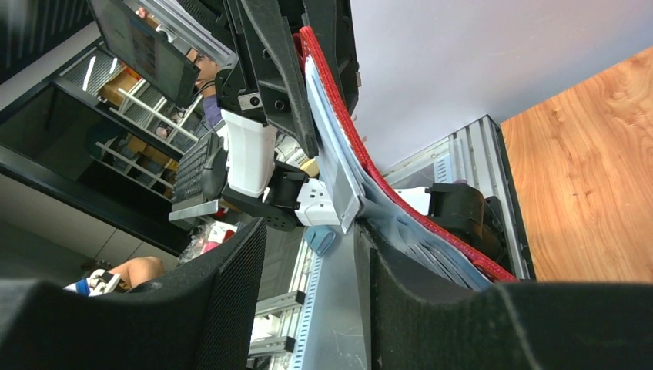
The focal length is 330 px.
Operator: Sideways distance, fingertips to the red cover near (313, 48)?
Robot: right by 0.002 meters
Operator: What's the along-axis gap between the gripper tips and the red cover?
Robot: about 0.040 meters
